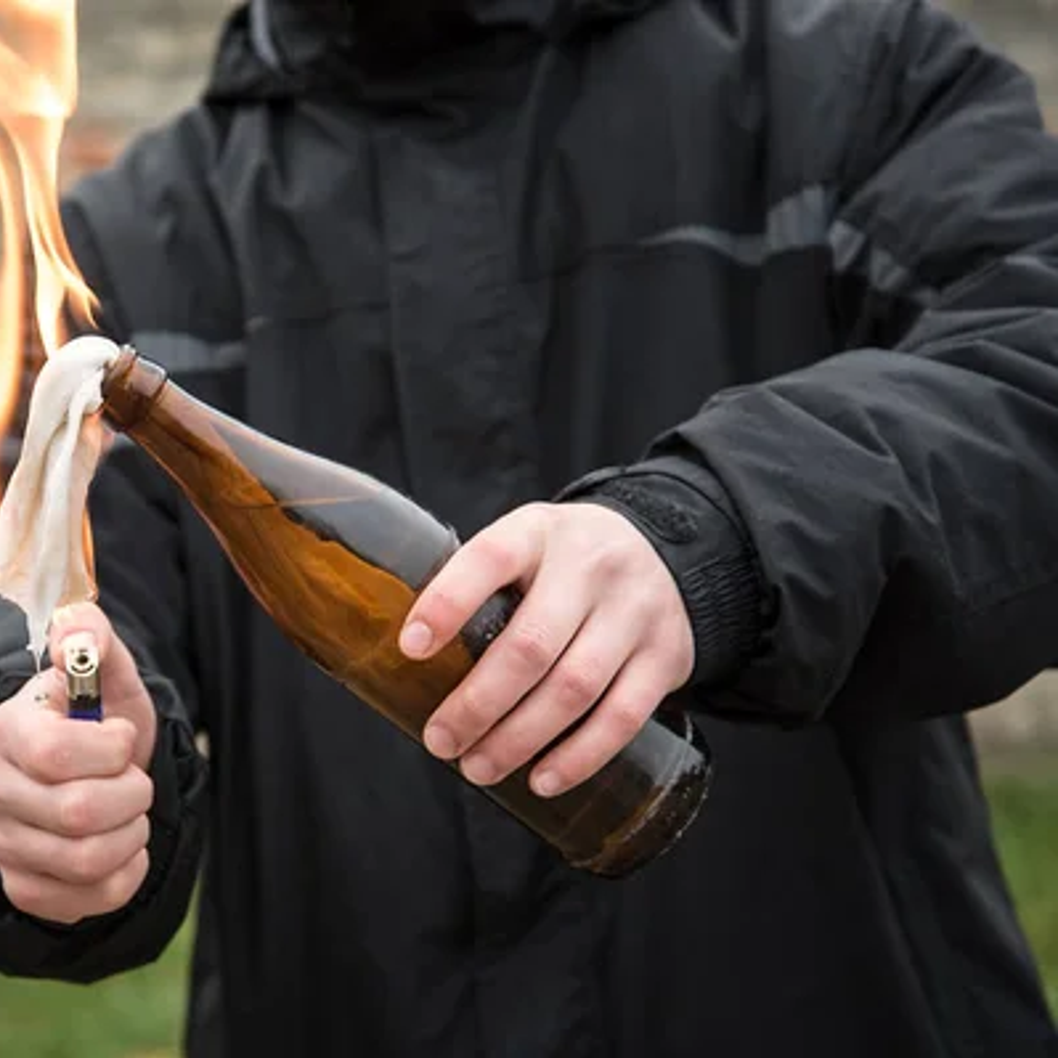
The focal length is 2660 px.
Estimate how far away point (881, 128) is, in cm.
112.8
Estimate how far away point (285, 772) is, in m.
1.174
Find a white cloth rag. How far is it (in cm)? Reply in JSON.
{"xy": [54, 491], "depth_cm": 93.4}
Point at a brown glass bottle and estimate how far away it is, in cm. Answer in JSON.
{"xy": [364, 608], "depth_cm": 94.2}
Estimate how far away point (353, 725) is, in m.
1.158
